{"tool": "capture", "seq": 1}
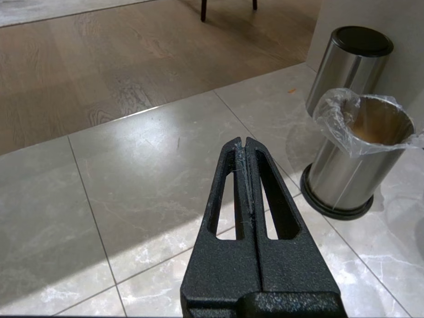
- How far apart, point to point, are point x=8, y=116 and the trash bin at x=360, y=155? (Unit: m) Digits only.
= 1.27
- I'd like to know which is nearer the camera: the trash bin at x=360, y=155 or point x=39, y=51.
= trash bin at x=360, y=155
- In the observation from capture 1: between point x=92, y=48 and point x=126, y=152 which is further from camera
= point x=92, y=48
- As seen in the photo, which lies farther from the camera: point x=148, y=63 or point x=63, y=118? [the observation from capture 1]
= point x=148, y=63
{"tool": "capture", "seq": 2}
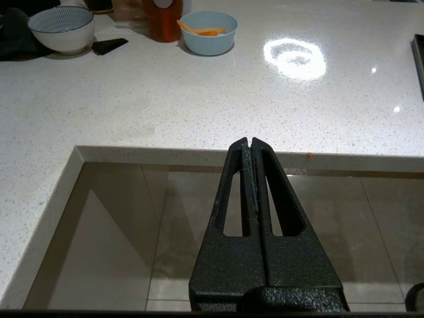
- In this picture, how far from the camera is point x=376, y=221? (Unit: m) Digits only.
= 1.32
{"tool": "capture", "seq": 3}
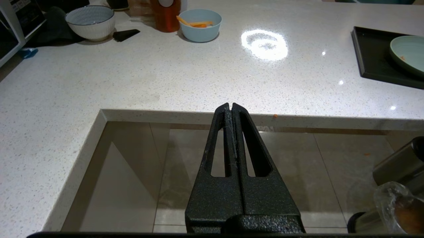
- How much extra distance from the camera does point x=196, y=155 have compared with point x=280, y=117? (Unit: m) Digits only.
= 0.96
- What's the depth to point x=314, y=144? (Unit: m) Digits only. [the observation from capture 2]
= 0.42
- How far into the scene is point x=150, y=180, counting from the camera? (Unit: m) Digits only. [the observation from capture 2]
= 0.97
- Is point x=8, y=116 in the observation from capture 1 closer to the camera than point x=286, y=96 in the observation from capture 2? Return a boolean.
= false
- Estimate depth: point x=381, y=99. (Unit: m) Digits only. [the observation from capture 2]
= 0.50
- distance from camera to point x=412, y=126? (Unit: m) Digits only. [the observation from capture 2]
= 0.45
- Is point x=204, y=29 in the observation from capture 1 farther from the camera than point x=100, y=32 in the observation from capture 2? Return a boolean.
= true
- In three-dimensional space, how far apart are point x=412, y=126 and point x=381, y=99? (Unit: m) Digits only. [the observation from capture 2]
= 0.07
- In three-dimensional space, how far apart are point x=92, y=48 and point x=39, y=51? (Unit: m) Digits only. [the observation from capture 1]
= 0.26
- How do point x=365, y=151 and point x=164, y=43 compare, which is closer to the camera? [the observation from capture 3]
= point x=164, y=43
